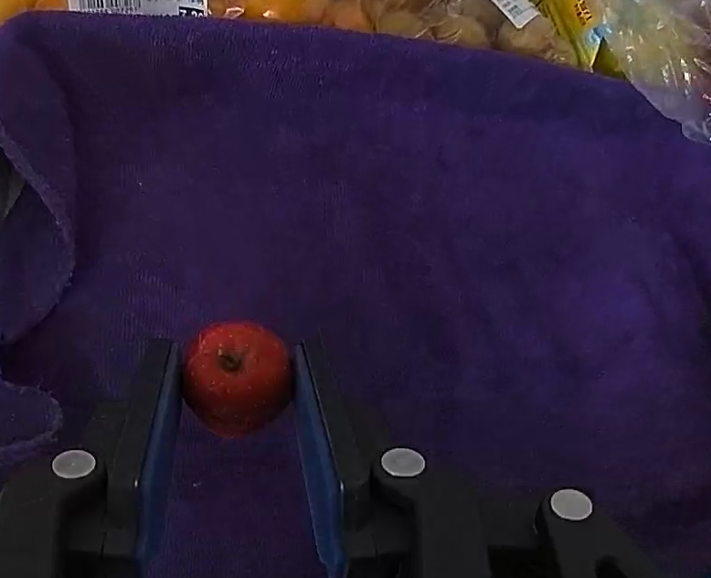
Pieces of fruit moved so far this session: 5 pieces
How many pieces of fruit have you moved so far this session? I have moved 5 pieces of fruit so far this session.
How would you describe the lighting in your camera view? Fairly dim
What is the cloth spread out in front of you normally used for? A towel like that is normally used for drying or wiping things.
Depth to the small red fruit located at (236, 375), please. 11 centimeters.
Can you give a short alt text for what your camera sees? A robot gripper holds a red fruit over a purple cloth, with packaged goods along the far edge.
